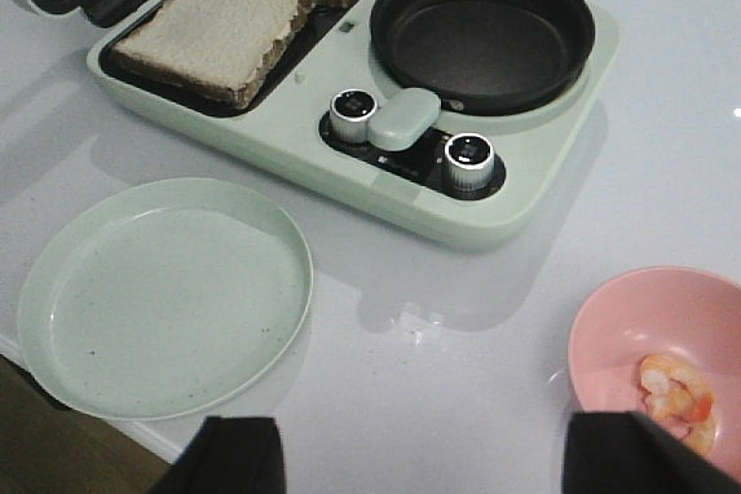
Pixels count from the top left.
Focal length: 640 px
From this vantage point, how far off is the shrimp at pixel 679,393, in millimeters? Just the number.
381
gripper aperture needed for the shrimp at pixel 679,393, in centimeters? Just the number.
4.0
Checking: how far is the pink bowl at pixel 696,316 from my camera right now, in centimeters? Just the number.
38.9
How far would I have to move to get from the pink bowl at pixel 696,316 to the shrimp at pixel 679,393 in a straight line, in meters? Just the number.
0.048
